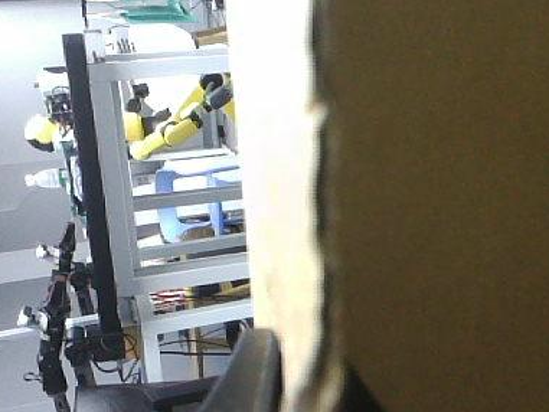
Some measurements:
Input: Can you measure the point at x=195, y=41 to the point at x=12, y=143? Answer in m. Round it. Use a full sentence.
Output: The point at x=195, y=41 and the point at x=12, y=143 sit about 2.43 meters from each other.
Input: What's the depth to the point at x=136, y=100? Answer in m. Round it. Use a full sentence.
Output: The point at x=136, y=100 appears at a camera distance of 3.51 meters.
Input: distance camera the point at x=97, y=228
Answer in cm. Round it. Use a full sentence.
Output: From the viewpoint of this photo, the point at x=97, y=228 is 184 centimeters away.
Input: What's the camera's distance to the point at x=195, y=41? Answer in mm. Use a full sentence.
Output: The estimated depth of the point at x=195, y=41 from the camera is 3687 millimeters.
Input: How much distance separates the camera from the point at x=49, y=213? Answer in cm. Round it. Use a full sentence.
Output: The camera sees the point at x=49, y=213 at a depth of 578 centimeters.
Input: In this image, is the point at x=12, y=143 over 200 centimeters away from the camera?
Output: Yes
